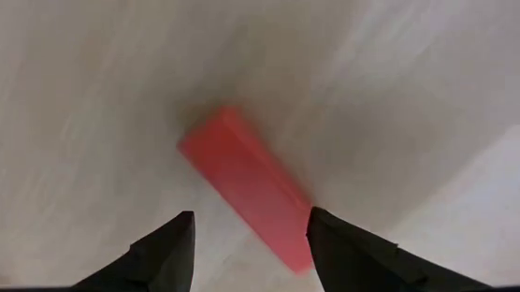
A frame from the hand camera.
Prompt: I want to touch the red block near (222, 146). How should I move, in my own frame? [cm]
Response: left by 1.0cm; up by 2.4cm; forward by 1.4cm

